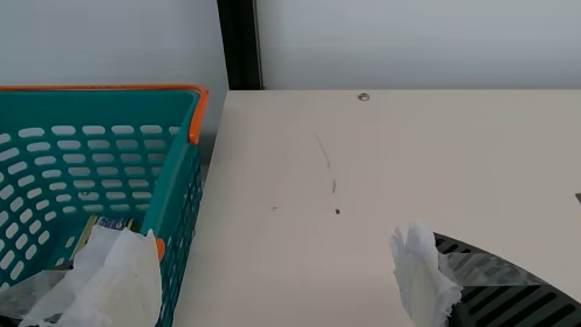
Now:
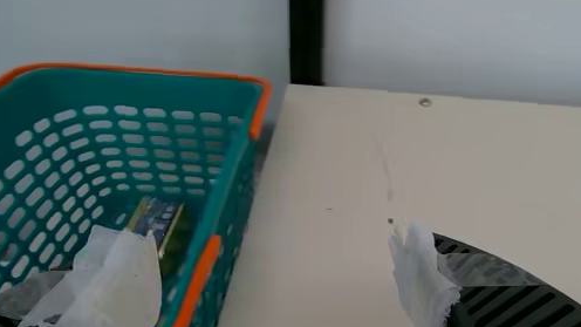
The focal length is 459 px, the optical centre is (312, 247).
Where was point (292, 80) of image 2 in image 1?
[231, 86]
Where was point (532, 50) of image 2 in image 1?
[460, 40]
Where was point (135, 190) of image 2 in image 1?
[82, 211]
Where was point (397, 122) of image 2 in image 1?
[338, 118]
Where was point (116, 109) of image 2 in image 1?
[53, 130]
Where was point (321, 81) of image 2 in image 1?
[261, 85]
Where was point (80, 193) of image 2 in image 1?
[23, 219]
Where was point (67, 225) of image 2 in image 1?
[11, 252]
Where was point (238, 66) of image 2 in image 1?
[176, 77]
